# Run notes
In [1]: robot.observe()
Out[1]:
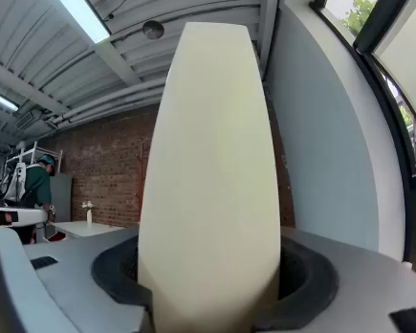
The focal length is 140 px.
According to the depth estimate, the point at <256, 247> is 64 millimetres from the camera.
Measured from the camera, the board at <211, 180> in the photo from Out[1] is 74 millimetres away.
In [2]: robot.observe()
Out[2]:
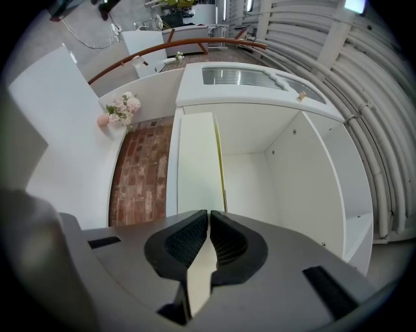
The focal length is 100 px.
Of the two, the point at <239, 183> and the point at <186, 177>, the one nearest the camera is the point at <186, 177>.
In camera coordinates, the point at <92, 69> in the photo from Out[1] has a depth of 1554 millimetres.
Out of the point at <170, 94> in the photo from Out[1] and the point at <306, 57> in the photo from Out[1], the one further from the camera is the point at <306, 57> in the photo from Out[1].
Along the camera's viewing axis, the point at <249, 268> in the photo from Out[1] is 61 millimetres out.
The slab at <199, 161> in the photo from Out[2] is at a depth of 136 millimetres.
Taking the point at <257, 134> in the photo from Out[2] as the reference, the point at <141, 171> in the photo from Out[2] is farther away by 168 millimetres.
